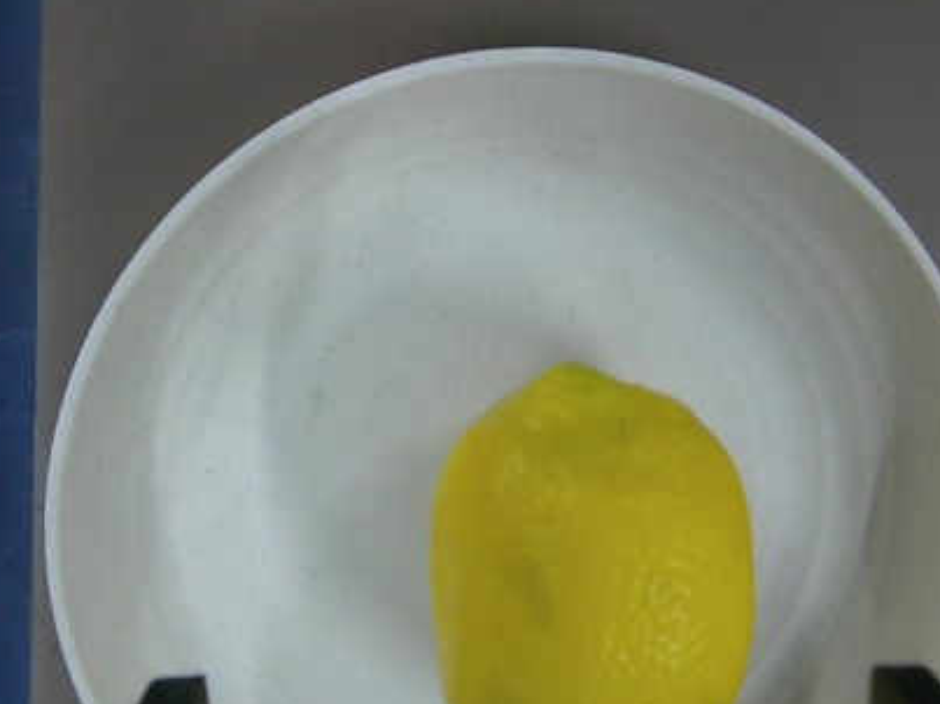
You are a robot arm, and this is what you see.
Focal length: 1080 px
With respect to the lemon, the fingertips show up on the left side of the frame.
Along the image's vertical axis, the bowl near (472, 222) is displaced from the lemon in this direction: up.
